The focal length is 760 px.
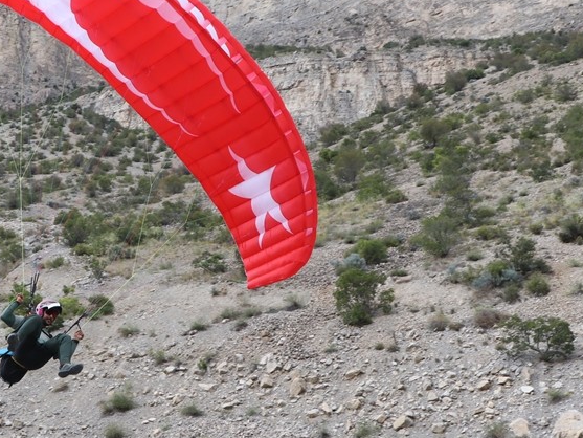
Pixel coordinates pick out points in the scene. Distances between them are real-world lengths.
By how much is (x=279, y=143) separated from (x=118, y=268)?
13.6 meters

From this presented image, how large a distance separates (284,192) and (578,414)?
6.29 meters

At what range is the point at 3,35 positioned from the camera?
4934 cm

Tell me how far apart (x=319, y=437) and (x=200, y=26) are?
7.41 meters

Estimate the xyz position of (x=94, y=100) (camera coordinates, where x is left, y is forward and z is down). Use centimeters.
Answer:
(1160, 4422, -703)

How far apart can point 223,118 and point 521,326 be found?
25.3ft

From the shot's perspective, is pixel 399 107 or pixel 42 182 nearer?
pixel 42 182

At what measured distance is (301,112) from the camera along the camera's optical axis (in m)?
39.4

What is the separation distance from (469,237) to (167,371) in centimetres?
836

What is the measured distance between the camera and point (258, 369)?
14475 millimetres

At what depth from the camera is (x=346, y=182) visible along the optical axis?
27.3 metres

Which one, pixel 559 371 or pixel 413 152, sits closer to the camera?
pixel 559 371

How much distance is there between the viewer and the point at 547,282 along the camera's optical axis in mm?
16027

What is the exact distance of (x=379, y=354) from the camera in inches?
561

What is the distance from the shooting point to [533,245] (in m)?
17.0

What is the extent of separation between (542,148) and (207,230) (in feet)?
35.2

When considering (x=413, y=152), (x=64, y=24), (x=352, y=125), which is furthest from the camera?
(x=352, y=125)

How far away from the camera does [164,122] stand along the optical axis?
798 cm

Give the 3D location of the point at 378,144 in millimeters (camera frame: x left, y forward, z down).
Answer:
(-3316, 31458, -2906)

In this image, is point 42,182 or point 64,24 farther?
point 42,182

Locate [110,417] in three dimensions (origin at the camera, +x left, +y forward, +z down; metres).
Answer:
(3.40, 13.73, 3.74)

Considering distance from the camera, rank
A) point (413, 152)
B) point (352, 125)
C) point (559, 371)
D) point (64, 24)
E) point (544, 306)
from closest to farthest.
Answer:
1. point (64, 24)
2. point (559, 371)
3. point (544, 306)
4. point (413, 152)
5. point (352, 125)

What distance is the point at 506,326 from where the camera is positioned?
550 inches
